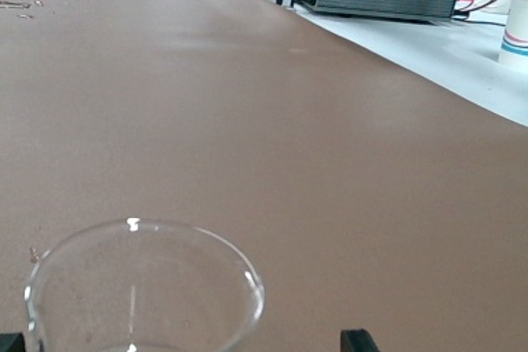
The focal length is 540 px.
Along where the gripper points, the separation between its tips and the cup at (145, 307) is 3 centimetres.
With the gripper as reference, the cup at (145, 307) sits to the left.
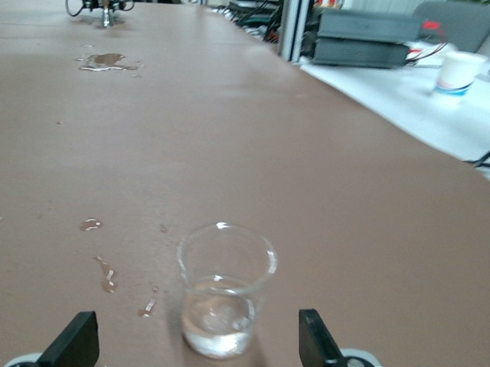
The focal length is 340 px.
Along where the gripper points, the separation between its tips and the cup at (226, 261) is 9 centimetres.
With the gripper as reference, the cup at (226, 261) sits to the right.
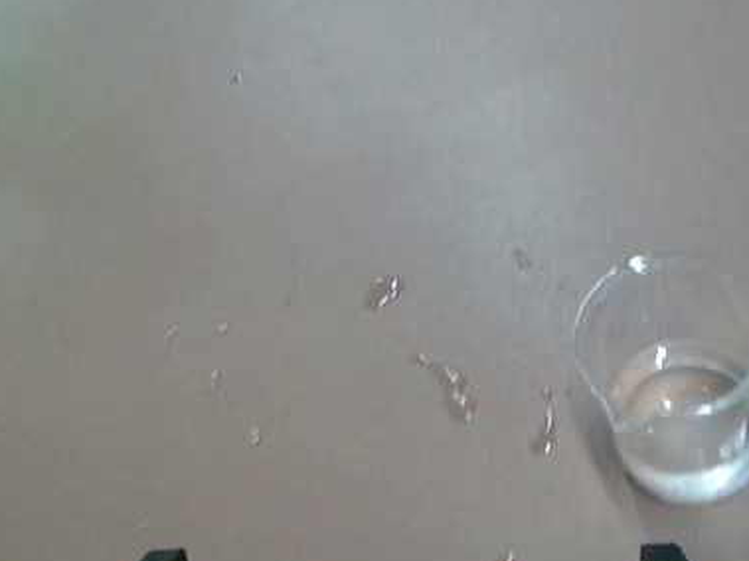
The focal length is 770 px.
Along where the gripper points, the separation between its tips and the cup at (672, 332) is 10 centimetres.
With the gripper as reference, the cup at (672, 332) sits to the right.
